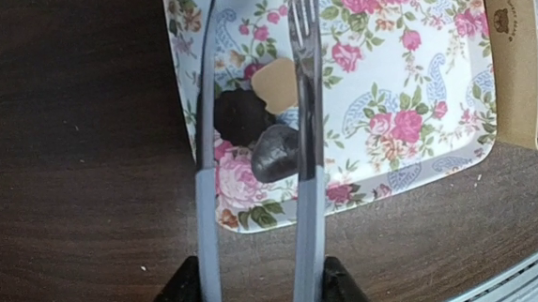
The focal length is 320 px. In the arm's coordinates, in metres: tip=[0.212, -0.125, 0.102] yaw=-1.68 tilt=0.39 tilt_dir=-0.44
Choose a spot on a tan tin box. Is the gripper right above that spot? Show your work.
Tan tin box: at (505, 34)
Spot straight below the gripper: (241, 187)
Error right in the picture ~ 0.194 m
Error up in the picture ~ 0.103 m
Picture right, in the arm's axes = (cos(yaw), sin(yaw)) = (cos(-1.68), sin(-1.68)) = (-0.109, -0.994)
Picture up, in the arm's axes = (-sin(yaw), cos(yaw)) = (0.994, -0.109)
Move = error right * picture right + error up * picture up = 0.194 * (-0.109, -0.994) + 0.103 * (0.994, -0.109) = (0.081, -0.204) m
Goal = tip + move = (0.212, -0.125) + (0.081, -0.204) = (0.293, -0.329) m
Length of the move = sqrt(0.081**2 + (-0.204)**2) = 0.219 m
Lined up (within 0.02 m)? 0.219 >= 0.02, so no
